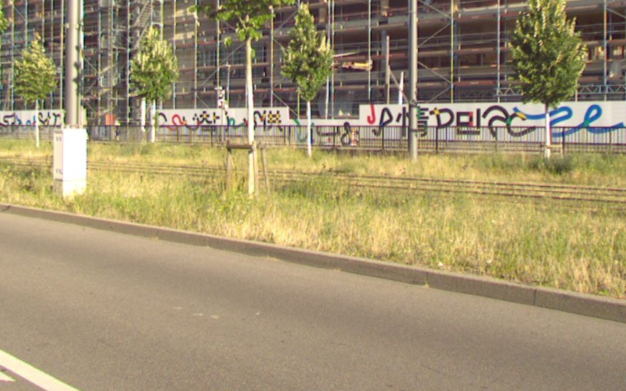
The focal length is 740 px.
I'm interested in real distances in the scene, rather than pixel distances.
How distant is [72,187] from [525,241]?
7305mm

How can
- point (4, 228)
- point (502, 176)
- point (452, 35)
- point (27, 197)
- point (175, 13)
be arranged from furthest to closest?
point (175, 13)
point (452, 35)
point (502, 176)
point (27, 197)
point (4, 228)

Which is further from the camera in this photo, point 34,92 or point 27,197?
point 34,92

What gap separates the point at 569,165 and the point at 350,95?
3123 cm

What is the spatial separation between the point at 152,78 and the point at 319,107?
20.7 m

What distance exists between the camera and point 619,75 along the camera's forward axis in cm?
4215

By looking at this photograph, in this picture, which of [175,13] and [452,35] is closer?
[452,35]

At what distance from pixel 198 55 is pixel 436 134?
31.2 metres

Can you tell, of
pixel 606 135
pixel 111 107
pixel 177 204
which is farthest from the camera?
pixel 111 107

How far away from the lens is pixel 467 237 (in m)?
8.86

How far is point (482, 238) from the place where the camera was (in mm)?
9039

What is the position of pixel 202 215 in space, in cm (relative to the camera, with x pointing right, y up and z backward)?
(-163, -28, -1082)

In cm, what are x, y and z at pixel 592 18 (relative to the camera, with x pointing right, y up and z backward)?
(1719, 1067, -4557)

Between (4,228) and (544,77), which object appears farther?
(544,77)

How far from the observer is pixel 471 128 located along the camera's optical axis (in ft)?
114

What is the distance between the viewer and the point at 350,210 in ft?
36.6

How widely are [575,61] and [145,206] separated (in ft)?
57.0

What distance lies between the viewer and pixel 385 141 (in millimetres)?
43879

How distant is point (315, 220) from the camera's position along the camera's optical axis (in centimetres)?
984

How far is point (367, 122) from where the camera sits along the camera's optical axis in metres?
44.5

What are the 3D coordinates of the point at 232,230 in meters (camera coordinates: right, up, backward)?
(-0.98, -0.40, -8.99)

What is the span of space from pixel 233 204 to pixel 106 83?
6268 cm

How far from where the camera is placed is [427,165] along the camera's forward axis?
2465cm
